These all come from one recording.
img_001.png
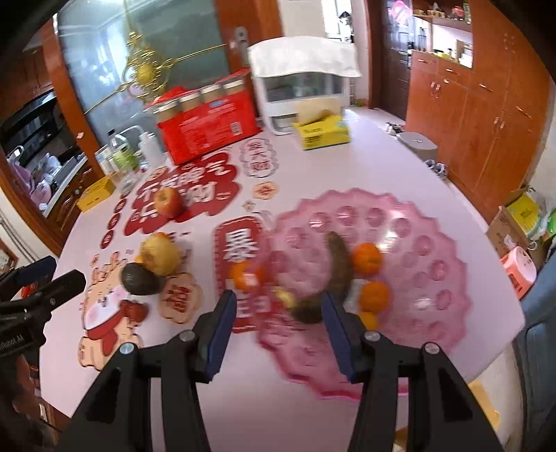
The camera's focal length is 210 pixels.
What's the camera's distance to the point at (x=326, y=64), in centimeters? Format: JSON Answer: {"value_cm": 40.3}
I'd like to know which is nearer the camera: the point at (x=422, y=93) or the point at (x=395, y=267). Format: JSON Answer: {"value": "point at (x=395, y=267)"}
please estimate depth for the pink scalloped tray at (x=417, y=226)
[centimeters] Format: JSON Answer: {"value_cm": 25.6}
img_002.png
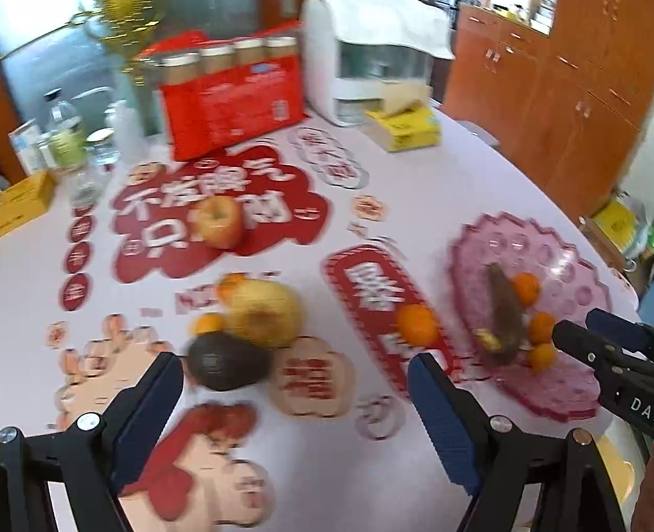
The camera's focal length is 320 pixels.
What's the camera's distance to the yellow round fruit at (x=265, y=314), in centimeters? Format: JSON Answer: {"value_cm": 27.5}
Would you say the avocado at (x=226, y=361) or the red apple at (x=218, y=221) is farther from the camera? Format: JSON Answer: {"value": "red apple"}
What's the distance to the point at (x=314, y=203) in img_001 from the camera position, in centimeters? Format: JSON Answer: {"value_cm": 29.4}
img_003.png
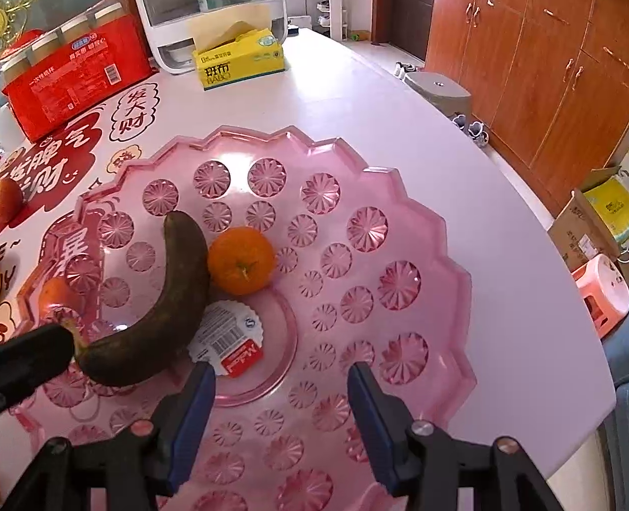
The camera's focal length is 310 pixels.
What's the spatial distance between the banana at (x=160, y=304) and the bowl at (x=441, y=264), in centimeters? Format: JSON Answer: {"value_cm": 16.6}
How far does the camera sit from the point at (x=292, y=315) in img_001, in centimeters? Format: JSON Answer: {"value_cm": 22.7}
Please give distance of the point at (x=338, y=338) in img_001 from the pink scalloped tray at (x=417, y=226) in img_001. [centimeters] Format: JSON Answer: {"value_cm": 25.4}
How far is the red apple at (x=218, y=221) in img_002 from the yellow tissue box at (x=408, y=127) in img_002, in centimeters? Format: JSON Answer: {"value_cm": 39.7}
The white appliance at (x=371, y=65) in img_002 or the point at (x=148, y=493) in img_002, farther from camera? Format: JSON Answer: {"value": "white appliance at (x=371, y=65) in img_002"}
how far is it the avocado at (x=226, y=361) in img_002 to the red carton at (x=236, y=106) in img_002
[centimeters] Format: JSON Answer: {"value_cm": 44.6}
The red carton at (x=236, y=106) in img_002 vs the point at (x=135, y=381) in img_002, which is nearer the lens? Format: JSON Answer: {"value": "point at (x=135, y=381) in img_002"}
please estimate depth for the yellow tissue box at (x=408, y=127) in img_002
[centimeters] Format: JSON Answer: {"value_cm": 54.9}
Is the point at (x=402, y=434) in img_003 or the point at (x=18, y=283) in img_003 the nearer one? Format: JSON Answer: {"value": "point at (x=402, y=434) in img_003"}
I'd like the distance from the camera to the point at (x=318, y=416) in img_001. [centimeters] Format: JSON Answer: {"value_cm": 18.0}
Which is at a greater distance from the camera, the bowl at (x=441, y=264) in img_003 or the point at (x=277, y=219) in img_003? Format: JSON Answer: {"value": "point at (x=277, y=219) in img_003"}
